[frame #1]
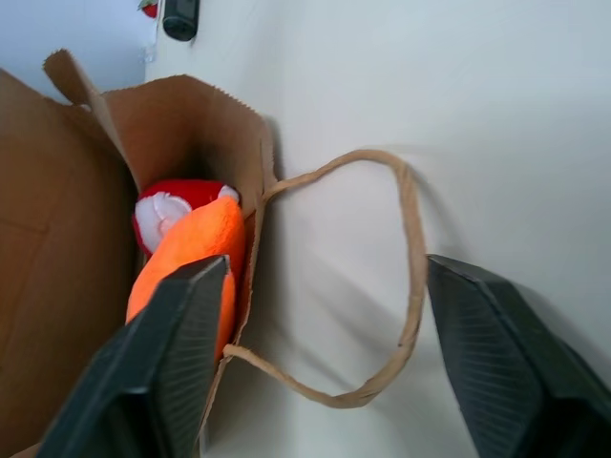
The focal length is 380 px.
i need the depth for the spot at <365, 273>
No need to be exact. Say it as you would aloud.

twelve centimetres

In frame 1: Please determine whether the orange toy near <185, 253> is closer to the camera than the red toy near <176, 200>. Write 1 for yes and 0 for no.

1

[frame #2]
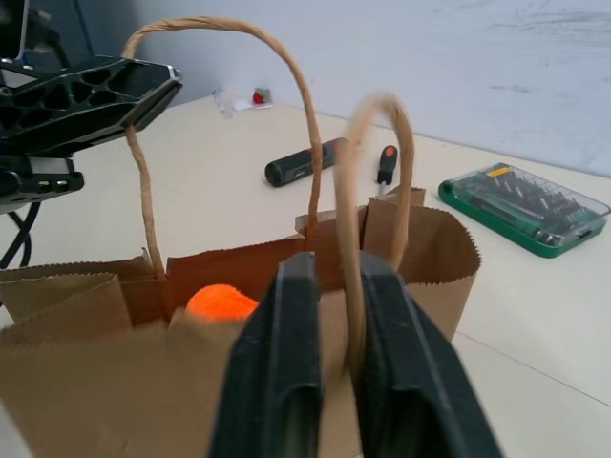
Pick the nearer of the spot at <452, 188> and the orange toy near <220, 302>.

the orange toy near <220, 302>

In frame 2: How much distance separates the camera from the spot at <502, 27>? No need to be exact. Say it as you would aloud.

fifty-nine centimetres

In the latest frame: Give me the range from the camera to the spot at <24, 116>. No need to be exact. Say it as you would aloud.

fourteen centimetres

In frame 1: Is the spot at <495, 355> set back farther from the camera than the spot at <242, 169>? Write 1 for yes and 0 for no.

0

